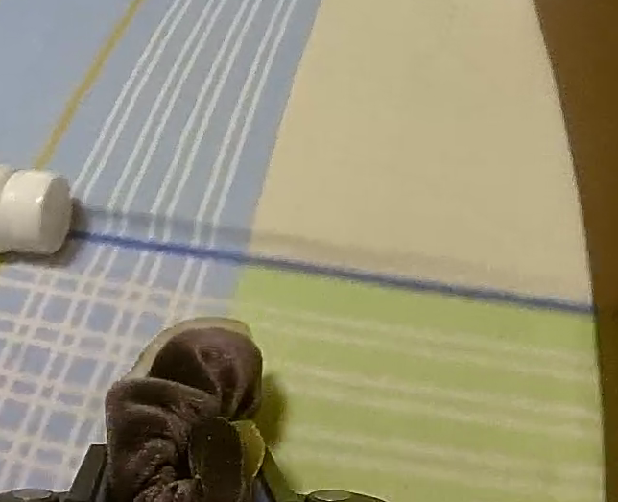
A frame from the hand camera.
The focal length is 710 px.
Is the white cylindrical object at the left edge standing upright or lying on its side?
Lying on its side

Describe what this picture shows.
A gripper at the bottom edge holds a brown velvety piece of fabric over a blue, green and cream patterned surface, with a white cylindrical object at the left edge.

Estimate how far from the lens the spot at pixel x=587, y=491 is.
The depth is 6.8 inches.

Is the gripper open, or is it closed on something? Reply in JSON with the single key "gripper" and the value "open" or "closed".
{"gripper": "closed"}

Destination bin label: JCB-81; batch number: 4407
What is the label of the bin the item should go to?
JCB-81

